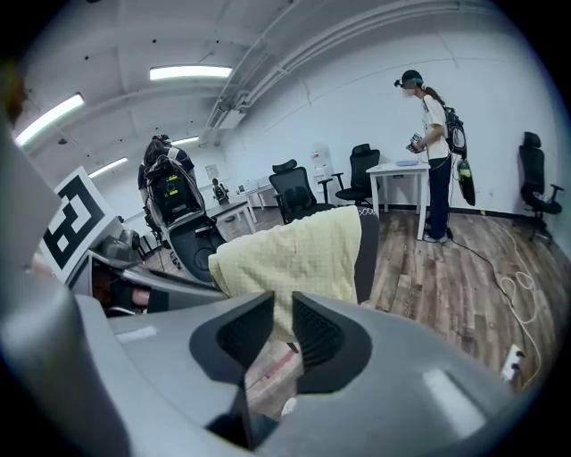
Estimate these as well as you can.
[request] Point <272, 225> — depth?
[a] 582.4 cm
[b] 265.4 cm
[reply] [b] 265.4 cm
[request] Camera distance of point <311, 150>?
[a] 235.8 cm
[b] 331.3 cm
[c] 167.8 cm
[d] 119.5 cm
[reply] [a] 235.8 cm
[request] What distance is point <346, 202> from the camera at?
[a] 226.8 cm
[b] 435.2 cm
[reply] [a] 226.8 cm
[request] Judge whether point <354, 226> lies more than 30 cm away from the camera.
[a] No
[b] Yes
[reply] [a] No
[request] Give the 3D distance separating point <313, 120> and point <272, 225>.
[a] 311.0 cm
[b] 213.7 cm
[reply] [b] 213.7 cm
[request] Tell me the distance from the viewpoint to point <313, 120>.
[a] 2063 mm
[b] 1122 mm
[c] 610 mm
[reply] [a] 2063 mm
